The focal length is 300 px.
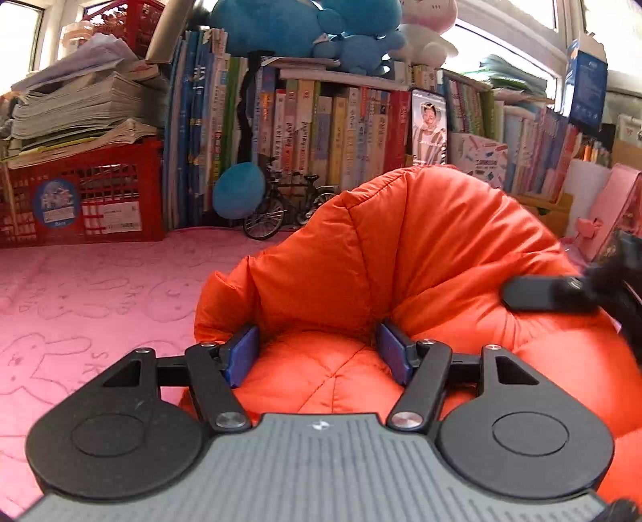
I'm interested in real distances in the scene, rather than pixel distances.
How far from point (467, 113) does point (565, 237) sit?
14.83 inches

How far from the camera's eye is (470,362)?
8.6 cm

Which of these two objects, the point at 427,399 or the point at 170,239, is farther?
the point at 170,239

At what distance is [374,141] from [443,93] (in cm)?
17.8

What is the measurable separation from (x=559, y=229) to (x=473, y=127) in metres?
0.326

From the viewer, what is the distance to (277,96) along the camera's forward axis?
366 millimetres

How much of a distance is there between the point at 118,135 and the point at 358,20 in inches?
14.58

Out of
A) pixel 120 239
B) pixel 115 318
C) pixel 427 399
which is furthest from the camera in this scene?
pixel 120 239

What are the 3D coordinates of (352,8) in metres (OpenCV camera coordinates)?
(0.048, -0.376, 0.327)

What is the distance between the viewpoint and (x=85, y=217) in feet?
1.050

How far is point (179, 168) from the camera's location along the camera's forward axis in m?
0.350

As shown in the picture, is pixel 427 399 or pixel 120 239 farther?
pixel 120 239

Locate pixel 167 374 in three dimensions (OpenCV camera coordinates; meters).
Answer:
(-0.049, 0.036, 0.082)

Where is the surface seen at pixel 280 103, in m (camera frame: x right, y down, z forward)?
(-0.055, -0.217, 0.372)

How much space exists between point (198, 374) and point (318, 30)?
451 millimetres

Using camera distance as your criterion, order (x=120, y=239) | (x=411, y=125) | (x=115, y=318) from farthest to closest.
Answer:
(x=411, y=125)
(x=120, y=239)
(x=115, y=318)

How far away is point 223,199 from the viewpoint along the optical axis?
14.13 inches

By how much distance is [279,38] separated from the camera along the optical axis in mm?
326

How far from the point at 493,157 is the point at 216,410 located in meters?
0.549

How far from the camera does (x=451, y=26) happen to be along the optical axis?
40.7cm

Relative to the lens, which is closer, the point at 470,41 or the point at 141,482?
the point at 141,482

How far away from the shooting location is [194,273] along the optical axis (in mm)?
291

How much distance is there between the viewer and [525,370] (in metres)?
0.070
